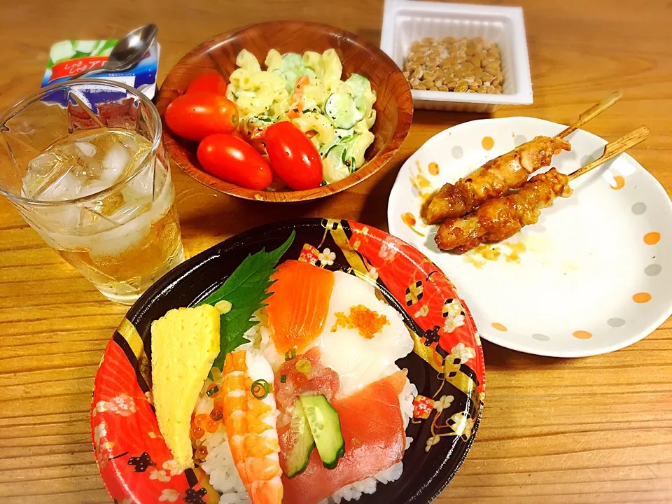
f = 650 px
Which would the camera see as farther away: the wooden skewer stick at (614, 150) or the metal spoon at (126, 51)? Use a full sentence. Of the wooden skewer stick at (614, 150) and the metal spoon at (126, 51), the more distant from the viewpoint is the metal spoon.
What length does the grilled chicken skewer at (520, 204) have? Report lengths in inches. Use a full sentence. At full length, the grilled chicken skewer at (520, 204) measures close to 5.2 inches.
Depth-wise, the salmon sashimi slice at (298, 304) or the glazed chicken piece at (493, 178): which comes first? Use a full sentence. Between the salmon sashimi slice at (298, 304) and the glazed chicken piece at (493, 178), the one more in the foreground is the salmon sashimi slice.
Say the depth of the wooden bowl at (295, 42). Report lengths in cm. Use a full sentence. In this image, the depth of the wooden bowl at (295, 42) is roughly 38.8 centimetres.
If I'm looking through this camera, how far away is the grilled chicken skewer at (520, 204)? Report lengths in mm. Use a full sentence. From the lens, the grilled chicken skewer at (520, 204) is about 358 millimetres away.
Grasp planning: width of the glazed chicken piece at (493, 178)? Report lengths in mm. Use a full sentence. The width of the glazed chicken piece at (493, 178) is 21 millimetres.
